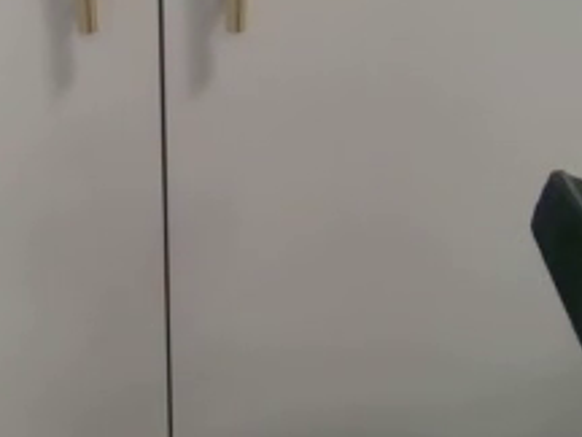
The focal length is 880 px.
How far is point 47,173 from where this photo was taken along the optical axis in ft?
1.672

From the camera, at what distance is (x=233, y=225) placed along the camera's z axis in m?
0.546

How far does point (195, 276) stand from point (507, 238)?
0.196 metres

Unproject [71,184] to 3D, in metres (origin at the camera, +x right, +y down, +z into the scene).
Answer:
(-0.132, -0.020, 0.515)

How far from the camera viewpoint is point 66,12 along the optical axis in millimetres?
457

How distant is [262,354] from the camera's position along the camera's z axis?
1.995 feet

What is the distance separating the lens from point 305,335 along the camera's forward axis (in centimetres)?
60.3

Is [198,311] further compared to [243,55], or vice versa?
[198,311]

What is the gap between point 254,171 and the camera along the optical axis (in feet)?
1.726

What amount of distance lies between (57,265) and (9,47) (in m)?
0.149

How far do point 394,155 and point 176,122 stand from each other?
12.9 centimetres

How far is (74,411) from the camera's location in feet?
2.036

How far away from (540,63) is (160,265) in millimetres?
250

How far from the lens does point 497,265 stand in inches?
23.14

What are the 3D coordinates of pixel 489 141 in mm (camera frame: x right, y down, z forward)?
(111, -44, 534)

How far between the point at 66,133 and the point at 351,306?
0.221 meters

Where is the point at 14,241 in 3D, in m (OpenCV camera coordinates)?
(-0.173, 0.014, 0.532)

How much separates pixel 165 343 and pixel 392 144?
20.3 centimetres

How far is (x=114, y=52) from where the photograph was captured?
18.64 inches
